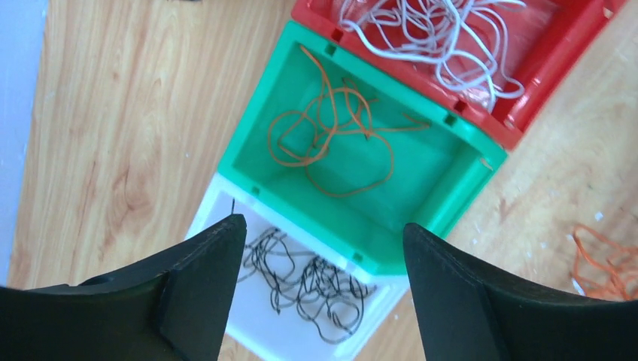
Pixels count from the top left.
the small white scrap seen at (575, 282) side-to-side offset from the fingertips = right by 21.7 centimeters
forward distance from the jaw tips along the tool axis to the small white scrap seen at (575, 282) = 3.5 centimeters
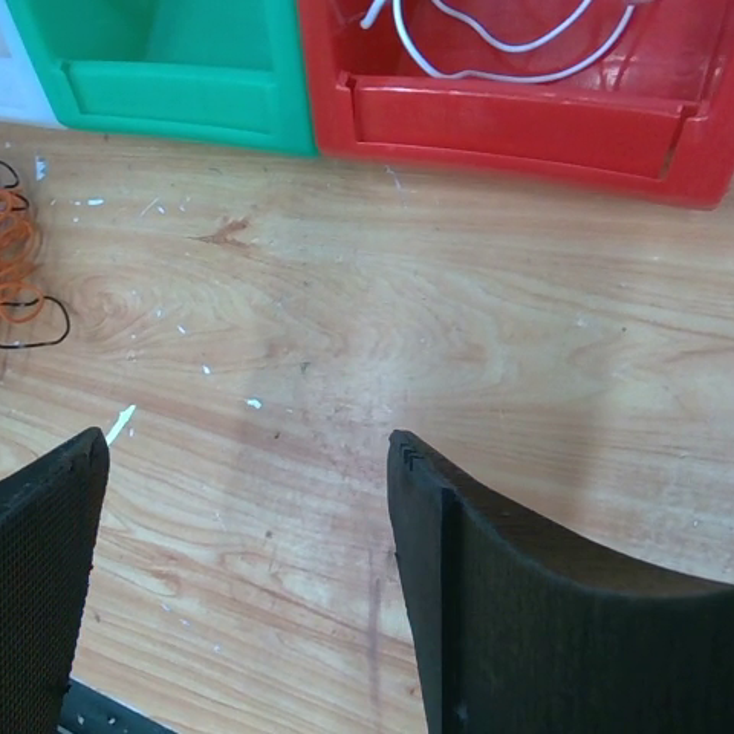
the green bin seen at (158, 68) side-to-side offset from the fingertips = left by 3.7 centimeters
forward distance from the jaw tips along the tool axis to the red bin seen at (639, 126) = 7.6 centimeters
